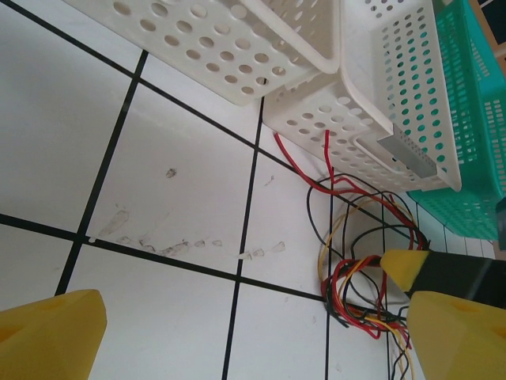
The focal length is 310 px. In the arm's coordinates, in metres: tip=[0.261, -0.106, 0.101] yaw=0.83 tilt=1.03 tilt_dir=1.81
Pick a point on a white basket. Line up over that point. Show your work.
White basket: pixel (241, 51)
Going straight down, the gripper lands at: (131, 302)
Gap right in the picture ≈ 0.025 m
Gap up in the picture ≈ 0.138 m
Picture right, in the arm's axes = (cos(yaw), sin(yaw)) = (cos(0.83), sin(0.83)) = (0.675, 0.738)
Picture up, in the arm's axes = (-sin(yaw), cos(yaw)) = (-0.738, 0.675)
Move = gap right * picture right + gap up * picture up = 0.025 * (0.675, 0.738) + 0.138 * (-0.738, 0.675) = (-0.085, 0.112) m
Goal = tip + move = (0.261, -0.106) + (-0.085, 0.112) = (0.176, 0.006) m
Distance to move = sqrt((-0.085)^2 + 0.112^2) = 0.141 m
Lined up before the move (within 0.02 m)? 0.141 >= 0.02, so no
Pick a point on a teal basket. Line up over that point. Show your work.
Teal basket: pixel (475, 79)
Going straight down, the gripper lands at: (131, 302)
Gap right in the picture ≈ 0.336 m
Gap up in the picture ≈ 0.250 m
Picture right, in the arm's axes = (cos(yaw), sin(yaw)) = (cos(0.83), sin(0.83)) = (0.675, 0.738)
Picture up, in the arm's axes = (-sin(yaw), cos(yaw)) = (-0.738, 0.675)
Move = gap right * picture right + gap up * picture up = 0.336 * (0.675, 0.738) + 0.250 * (-0.738, 0.675) = (0.042, 0.417) m
Goal = tip + move = (0.261, -0.106) + (0.042, 0.417) = (0.303, 0.311) m
Distance to move = sqrt(0.042^2 + 0.417^2) = 0.419 m
Lined up before the move (within 0.02 m)? 0.419 >= 0.02, so no
